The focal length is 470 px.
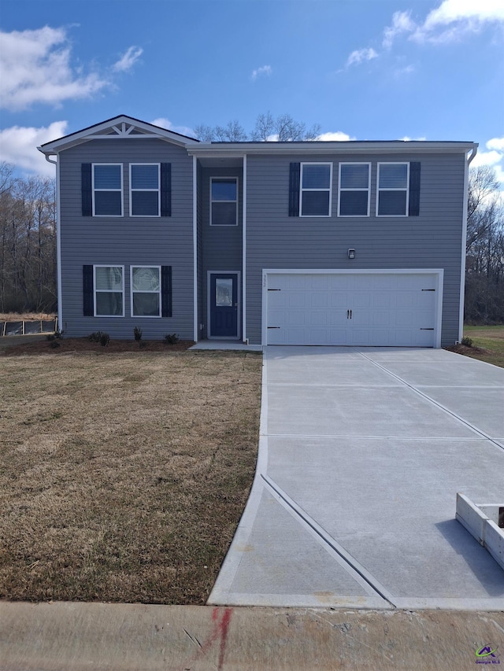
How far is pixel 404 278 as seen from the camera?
12.9 m

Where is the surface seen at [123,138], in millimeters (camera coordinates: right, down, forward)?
(-3501, -5353, 12852)

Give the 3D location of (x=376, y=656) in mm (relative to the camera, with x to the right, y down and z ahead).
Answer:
(558, 1445, 2125)

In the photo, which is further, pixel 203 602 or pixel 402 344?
pixel 402 344

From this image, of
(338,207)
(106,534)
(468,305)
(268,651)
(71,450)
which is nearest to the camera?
(268,651)

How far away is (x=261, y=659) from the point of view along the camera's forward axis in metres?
2.12

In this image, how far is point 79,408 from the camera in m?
6.11

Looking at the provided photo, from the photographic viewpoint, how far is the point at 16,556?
272 centimetres

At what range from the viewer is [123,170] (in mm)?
13031

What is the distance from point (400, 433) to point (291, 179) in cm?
920

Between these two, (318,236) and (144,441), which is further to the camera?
(318,236)

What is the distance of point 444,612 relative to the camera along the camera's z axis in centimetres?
236

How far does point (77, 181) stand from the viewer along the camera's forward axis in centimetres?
1318

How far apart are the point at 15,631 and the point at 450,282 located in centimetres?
1277

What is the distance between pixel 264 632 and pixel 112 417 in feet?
12.7

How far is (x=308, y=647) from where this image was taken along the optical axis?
217cm

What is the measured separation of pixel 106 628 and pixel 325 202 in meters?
12.0

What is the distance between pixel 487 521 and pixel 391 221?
11.0m

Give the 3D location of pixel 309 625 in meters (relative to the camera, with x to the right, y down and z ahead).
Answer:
(0.28, 1.41, 2.29)

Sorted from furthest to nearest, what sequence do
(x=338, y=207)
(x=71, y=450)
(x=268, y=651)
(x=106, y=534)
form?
(x=338, y=207) > (x=71, y=450) > (x=106, y=534) > (x=268, y=651)

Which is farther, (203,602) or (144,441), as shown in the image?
(144,441)

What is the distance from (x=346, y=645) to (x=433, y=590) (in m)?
0.63

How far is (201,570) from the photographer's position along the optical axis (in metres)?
2.63
